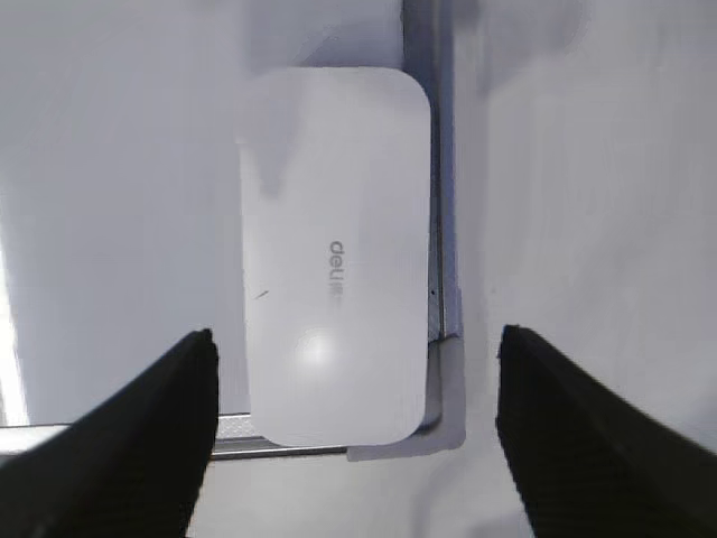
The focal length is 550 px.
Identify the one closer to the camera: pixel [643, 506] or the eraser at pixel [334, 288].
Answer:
pixel [643, 506]
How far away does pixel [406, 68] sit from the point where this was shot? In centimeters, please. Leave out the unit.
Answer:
19.4
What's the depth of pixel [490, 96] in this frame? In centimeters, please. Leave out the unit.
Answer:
20.8
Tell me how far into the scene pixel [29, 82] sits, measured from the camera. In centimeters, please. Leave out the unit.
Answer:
20.0
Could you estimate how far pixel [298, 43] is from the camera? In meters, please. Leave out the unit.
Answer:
0.196
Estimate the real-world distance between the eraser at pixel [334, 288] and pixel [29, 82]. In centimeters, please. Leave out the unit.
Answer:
13.5
